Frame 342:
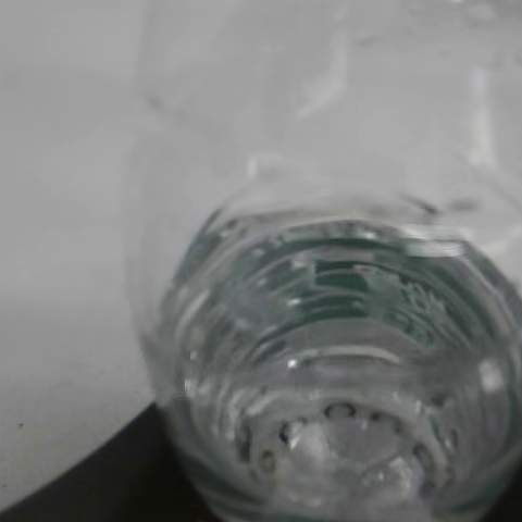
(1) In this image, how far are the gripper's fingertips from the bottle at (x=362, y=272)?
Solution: The gap is 9.2 cm.
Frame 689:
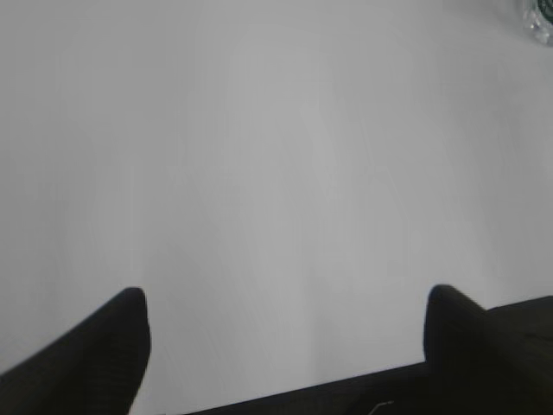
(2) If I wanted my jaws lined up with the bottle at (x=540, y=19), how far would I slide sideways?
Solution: Approximately 22.3 cm right.
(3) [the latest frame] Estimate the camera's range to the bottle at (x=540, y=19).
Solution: Roughly 36.9 cm.
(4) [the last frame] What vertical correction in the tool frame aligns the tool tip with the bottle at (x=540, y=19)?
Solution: 8.3 cm up in the wrist view.
